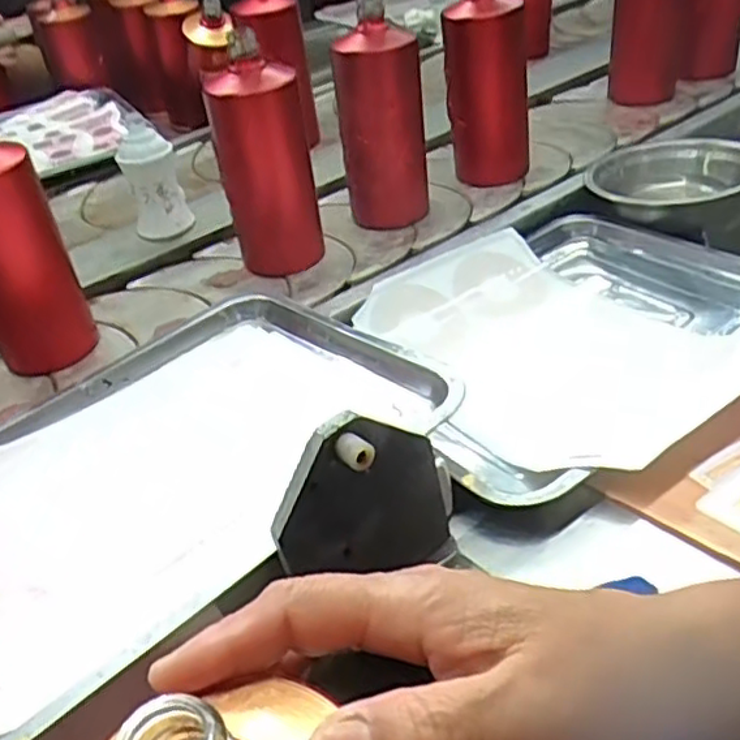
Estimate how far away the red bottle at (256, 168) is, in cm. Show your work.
Opposite edges: (238, 26), (287, 276)
Actual span ~ 24.4 cm
Apparent span = sqrt((287 - 238)**2 + (276 - 26)**2) = 255 px
Focal length ~ 770 px
Distance from the camera = focal length * actual span / apparent span = 770 * 24.4 / 255 = 73.7 cm
